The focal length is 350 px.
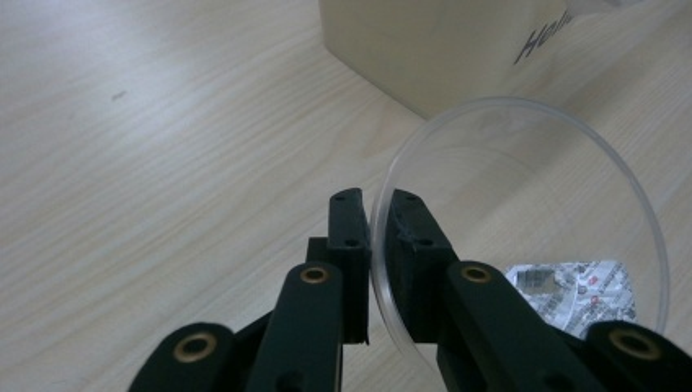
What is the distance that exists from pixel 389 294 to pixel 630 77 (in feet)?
0.912

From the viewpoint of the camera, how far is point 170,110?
0.779 feet

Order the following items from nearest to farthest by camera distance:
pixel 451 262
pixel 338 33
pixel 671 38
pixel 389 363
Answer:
pixel 451 262, pixel 389 363, pixel 338 33, pixel 671 38

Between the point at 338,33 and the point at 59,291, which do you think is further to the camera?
the point at 338,33

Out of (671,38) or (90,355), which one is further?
(671,38)

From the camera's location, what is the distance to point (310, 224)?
19.2cm

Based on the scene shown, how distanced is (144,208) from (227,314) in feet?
0.267

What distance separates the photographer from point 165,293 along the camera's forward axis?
0.174m

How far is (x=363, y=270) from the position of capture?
0.082 meters

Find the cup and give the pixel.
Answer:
[576, 289]

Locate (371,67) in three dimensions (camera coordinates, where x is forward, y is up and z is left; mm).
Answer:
(239, 86, -18)

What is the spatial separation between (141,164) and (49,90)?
10.7 cm

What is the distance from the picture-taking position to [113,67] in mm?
262

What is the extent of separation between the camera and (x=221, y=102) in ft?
0.790

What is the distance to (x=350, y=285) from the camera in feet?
0.267

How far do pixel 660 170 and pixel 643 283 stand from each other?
0.080 metres

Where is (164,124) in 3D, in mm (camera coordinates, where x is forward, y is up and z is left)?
(231, 46, 118)

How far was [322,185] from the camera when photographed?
8.07 inches
